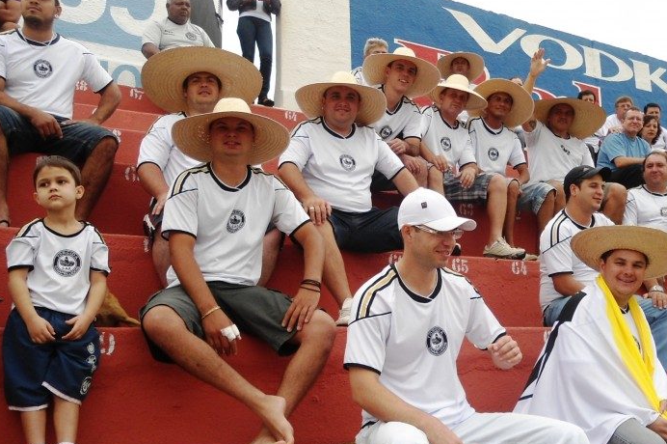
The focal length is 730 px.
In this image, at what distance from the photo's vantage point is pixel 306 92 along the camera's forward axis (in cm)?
421

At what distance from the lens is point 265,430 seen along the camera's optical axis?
254cm

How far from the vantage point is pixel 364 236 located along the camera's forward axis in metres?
3.88

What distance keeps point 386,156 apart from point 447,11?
6341mm

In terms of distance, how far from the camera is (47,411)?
2491mm

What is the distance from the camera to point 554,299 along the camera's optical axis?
12.5ft

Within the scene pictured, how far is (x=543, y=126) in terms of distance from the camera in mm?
5652

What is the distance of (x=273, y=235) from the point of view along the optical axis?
3292 millimetres

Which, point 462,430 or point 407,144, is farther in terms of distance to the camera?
point 407,144

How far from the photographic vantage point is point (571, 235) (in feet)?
12.4

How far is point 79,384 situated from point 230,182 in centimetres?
103

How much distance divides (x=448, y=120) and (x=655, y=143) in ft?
12.8

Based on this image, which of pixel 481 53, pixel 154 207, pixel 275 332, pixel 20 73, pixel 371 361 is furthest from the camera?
pixel 481 53

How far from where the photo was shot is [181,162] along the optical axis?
3841mm

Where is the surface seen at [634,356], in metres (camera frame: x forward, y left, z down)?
(2.81, -1.19, 0.53)

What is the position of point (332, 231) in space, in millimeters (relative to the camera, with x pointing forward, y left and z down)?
(3537, 5, 45)

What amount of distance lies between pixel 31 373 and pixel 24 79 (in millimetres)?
2226

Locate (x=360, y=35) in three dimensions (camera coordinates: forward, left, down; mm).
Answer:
(9049, -331, -2260)

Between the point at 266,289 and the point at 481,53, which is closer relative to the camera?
the point at 266,289

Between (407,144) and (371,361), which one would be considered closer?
(371,361)

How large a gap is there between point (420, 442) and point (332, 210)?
6.50 ft

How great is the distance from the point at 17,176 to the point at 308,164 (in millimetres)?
1470

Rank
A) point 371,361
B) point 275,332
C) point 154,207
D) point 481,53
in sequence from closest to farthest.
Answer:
1. point 371,361
2. point 275,332
3. point 154,207
4. point 481,53
